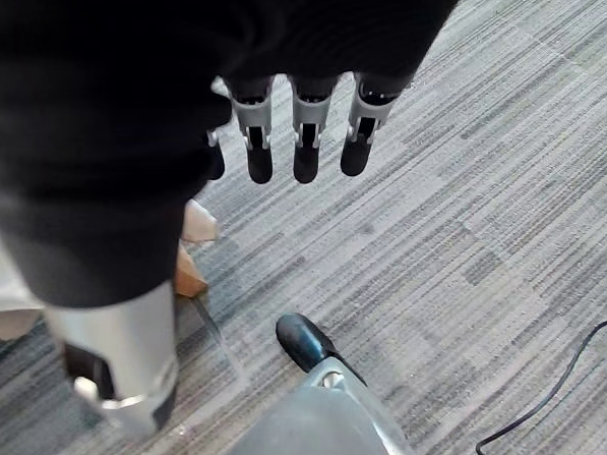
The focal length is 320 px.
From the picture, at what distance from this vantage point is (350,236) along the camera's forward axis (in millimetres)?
629

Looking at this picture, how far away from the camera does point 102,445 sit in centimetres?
53.1

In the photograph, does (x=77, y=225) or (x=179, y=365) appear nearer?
(x=77, y=225)

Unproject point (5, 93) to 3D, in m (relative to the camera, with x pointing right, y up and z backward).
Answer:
(-0.063, 0.028, -0.069)

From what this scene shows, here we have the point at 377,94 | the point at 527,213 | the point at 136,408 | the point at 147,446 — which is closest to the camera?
the point at 377,94

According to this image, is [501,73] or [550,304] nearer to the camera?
[550,304]

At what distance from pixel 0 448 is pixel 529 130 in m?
1.197

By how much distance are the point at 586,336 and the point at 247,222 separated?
63.8 centimetres

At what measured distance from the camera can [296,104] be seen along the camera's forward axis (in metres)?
0.149

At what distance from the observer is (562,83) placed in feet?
2.354

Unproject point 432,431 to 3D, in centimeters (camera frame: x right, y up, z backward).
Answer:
(20.8, -32.8, -49.3)

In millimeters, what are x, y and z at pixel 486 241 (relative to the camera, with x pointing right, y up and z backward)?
(342, -27, -596)

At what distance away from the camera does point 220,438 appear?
0.519 meters

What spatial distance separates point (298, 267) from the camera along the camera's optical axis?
2.031 feet

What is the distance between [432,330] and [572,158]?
0.457m

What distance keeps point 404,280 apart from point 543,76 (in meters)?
0.571

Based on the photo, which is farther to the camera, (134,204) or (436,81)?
(436,81)

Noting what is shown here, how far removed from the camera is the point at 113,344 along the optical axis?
12.8 centimetres

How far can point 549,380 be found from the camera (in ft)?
1.645

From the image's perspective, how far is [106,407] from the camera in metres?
0.150

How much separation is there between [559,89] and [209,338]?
2.961 feet

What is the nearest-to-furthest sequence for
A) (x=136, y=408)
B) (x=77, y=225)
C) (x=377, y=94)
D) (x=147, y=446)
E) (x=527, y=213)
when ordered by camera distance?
(x=77, y=225) < (x=377, y=94) < (x=136, y=408) < (x=147, y=446) < (x=527, y=213)

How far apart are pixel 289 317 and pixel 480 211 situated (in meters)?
0.418
